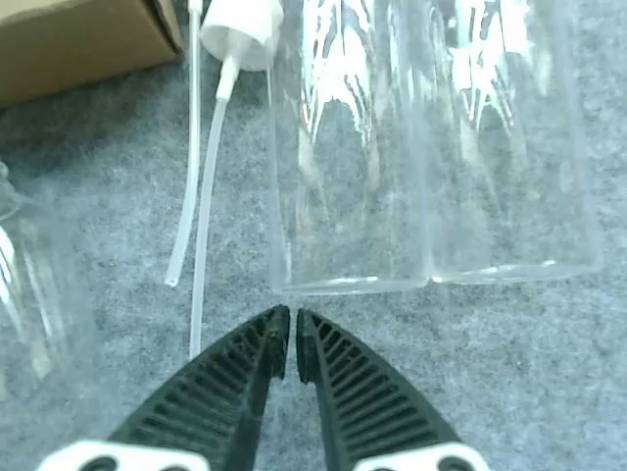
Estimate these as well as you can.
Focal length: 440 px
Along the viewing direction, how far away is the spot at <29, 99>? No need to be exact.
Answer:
about 6in
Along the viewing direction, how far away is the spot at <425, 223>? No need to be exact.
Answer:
about 6in
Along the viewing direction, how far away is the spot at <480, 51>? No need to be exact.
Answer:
about 6in
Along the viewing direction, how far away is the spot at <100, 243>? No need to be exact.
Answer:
about 6in
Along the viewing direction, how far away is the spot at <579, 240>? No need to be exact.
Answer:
about 5in
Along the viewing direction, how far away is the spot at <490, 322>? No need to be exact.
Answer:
about 5in
